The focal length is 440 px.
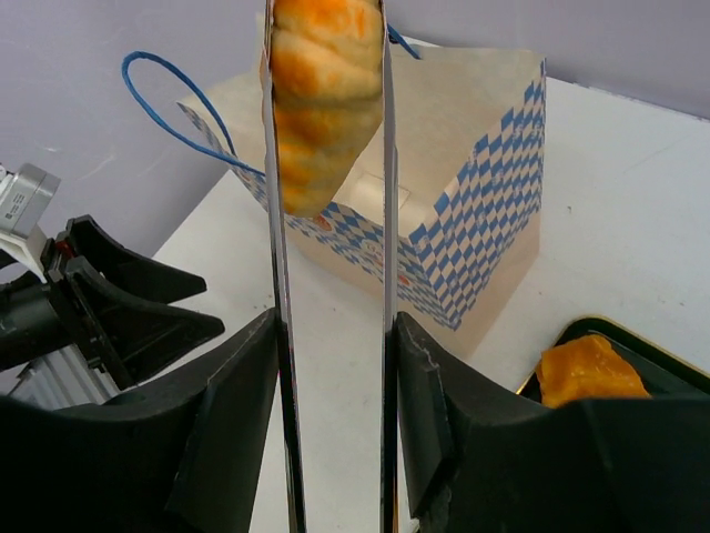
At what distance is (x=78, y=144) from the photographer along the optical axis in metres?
0.606

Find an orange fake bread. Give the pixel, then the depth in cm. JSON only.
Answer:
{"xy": [325, 88], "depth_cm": 13.0}

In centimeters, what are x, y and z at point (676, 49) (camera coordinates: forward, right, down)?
(46.3, 34.6, -24.1)

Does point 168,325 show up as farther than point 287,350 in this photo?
Yes

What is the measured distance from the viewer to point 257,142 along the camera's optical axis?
0.336 meters

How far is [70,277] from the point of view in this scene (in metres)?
0.280

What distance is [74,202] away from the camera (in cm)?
64.0

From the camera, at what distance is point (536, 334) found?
467 mm

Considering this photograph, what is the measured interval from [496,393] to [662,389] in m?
0.427

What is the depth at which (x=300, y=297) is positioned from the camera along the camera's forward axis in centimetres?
59.4

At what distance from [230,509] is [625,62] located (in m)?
0.630

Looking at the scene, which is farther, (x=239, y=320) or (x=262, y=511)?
(x=239, y=320)

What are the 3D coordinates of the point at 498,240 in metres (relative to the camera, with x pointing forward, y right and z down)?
(0.369, 0.122, -0.028)

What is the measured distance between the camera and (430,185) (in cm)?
25.9

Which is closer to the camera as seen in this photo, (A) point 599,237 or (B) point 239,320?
(A) point 599,237

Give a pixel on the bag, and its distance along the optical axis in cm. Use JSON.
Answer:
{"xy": [477, 189], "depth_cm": 29.0}

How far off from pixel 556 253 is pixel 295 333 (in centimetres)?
33.4

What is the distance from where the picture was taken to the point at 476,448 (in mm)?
48
